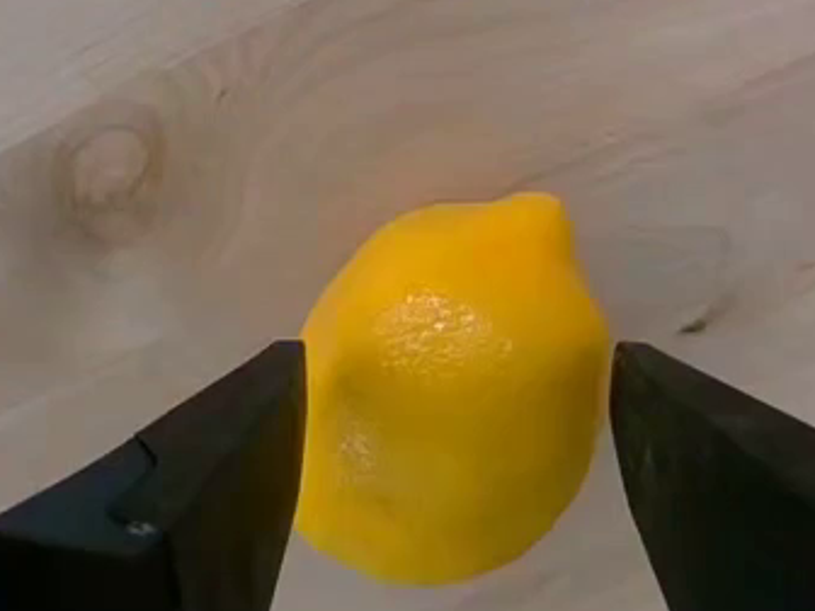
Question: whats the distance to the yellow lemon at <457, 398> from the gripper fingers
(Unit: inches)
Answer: 0.2 inches

